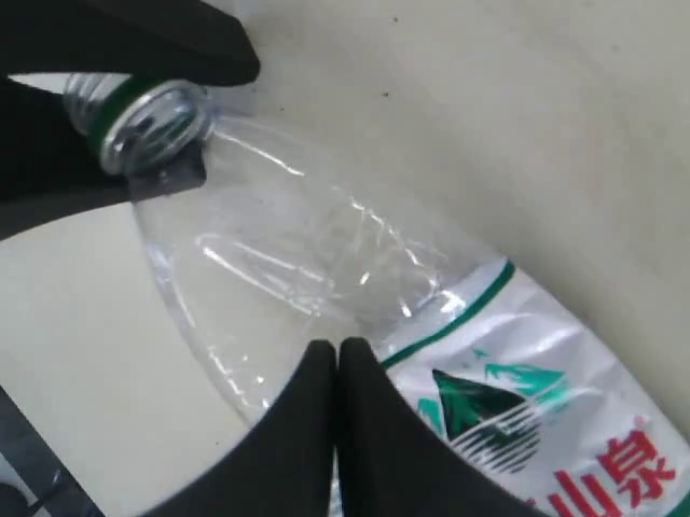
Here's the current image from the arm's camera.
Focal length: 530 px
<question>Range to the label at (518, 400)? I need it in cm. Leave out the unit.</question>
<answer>11.8</answer>
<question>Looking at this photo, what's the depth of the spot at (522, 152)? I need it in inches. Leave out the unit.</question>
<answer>4.6</answer>
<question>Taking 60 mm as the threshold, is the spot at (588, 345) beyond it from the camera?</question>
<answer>yes</answer>
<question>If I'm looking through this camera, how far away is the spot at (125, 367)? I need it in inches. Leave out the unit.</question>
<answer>8.8</answer>
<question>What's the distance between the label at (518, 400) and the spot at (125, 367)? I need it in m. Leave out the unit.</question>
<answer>0.167</answer>
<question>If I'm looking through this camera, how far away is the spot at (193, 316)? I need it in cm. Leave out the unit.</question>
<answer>18.9</answer>
